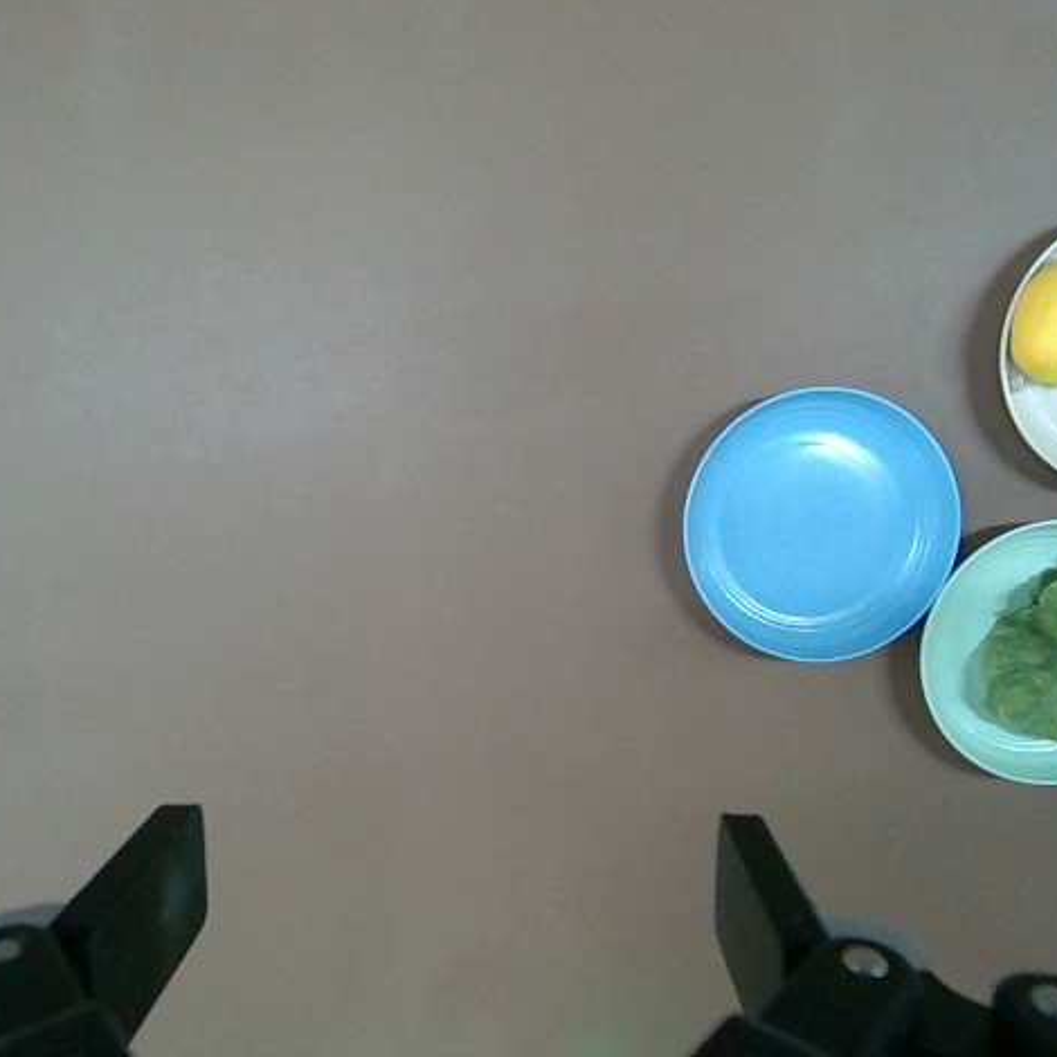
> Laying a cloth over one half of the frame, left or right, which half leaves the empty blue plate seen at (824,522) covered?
right
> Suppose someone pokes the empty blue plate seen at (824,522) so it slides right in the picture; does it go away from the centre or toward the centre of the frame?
away from the centre
